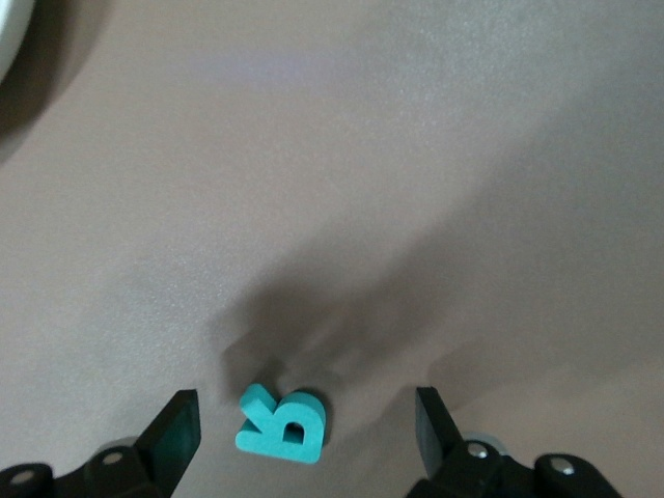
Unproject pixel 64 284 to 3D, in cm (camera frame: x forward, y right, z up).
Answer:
(16.2, -11.0, -1.4)

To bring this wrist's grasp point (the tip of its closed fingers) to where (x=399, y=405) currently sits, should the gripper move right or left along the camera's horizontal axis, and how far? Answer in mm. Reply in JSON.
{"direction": "right", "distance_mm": 37}

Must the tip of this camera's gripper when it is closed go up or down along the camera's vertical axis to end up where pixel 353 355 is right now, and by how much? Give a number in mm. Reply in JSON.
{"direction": "up", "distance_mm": 19}

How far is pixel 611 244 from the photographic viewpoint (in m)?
0.140

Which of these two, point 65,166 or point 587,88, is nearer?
point 587,88

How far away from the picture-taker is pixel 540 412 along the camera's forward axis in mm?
153

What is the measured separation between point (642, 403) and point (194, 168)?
0.620ft

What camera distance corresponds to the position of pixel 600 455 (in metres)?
0.154

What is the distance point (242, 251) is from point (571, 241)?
120mm

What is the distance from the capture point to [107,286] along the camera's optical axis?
0.161m

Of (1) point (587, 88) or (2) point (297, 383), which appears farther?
(2) point (297, 383)

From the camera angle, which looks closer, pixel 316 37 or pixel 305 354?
pixel 316 37

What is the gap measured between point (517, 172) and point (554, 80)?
0.105 ft

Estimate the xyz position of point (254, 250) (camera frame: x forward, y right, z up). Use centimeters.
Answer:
(15.2, -3.0, 0.0)

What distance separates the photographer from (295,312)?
0.155 m

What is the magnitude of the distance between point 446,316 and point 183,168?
0.113 m

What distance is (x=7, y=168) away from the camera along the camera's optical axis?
0.156 m

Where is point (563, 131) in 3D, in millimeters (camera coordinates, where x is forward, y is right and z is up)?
(135, 78, 41)

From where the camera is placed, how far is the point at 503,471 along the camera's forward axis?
101 millimetres

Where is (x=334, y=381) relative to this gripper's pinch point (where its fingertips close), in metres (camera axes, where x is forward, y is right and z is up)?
(-0.005, 0.011, 0.008)

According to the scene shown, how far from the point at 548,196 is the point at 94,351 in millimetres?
187

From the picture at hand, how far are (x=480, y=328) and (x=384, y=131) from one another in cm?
8.1

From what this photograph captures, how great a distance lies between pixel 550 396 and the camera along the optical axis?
0.498 feet

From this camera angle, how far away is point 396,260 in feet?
0.486

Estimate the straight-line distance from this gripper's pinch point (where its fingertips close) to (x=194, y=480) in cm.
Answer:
6.5
